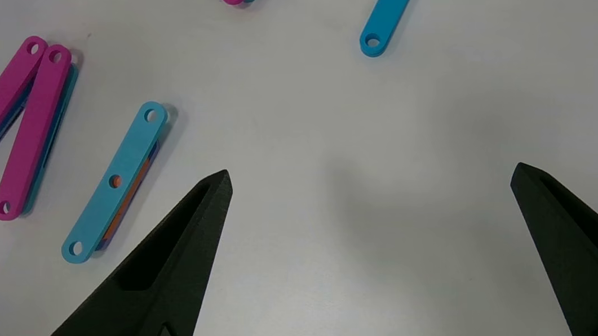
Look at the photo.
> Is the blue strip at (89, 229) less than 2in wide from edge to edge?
Yep
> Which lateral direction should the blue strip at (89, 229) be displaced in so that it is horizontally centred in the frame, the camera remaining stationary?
Right
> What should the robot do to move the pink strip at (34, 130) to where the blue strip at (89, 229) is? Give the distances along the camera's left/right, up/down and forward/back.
Right by 2.0in; down by 2.7in; back by 0.6in
